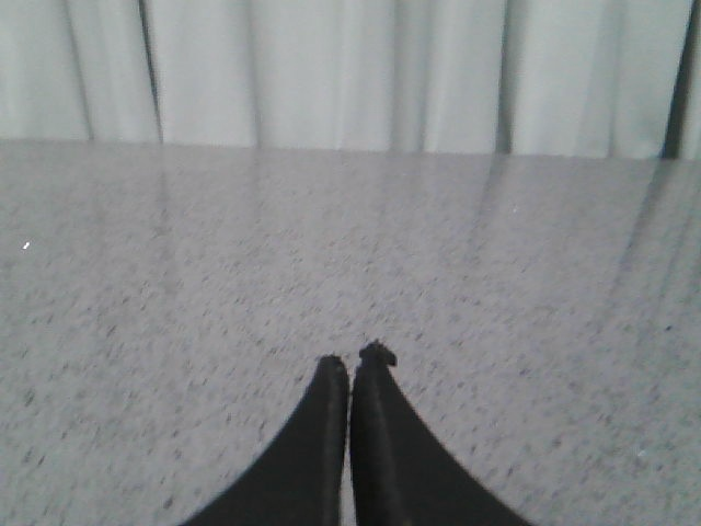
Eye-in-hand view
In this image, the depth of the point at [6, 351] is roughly 25.4 centimetres.
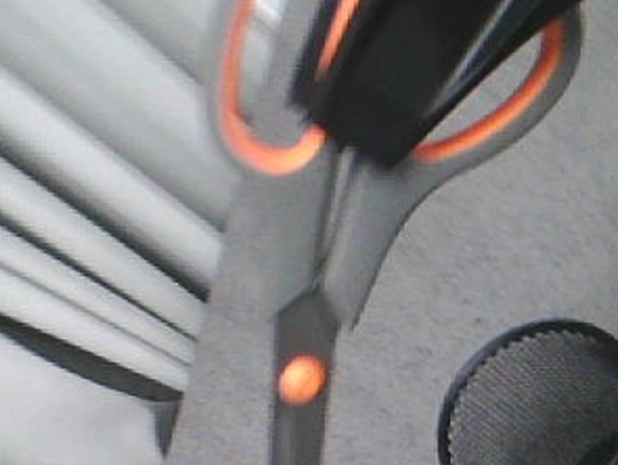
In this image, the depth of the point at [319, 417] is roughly 22.9 centimetres.
